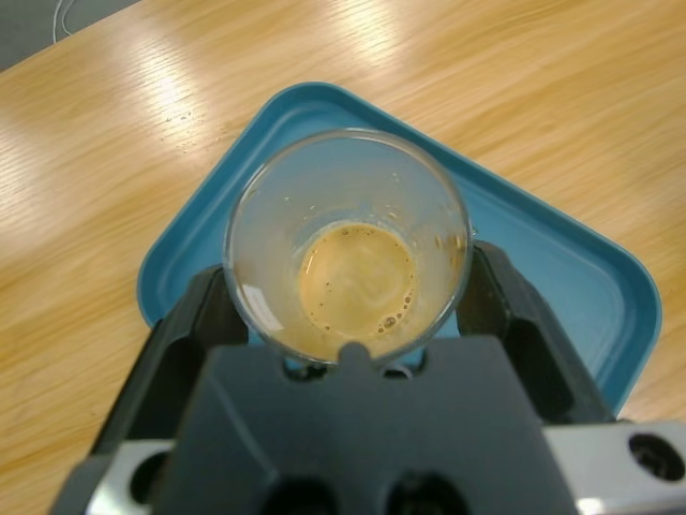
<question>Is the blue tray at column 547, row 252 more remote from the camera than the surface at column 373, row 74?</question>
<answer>no</answer>
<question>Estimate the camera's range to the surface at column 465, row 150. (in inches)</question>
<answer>It's about 7.2 inches away.</answer>
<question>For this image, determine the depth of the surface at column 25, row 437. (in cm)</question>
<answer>The depth is 17.2 centimeters.</answer>
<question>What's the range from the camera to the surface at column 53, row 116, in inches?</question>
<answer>The camera is 8.1 inches from the surface at column 53, row 116.</answer>
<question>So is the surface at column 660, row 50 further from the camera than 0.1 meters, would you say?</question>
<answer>yes</answer>
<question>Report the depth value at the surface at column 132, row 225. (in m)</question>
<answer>Estimated at 0.189 meters.</answer>
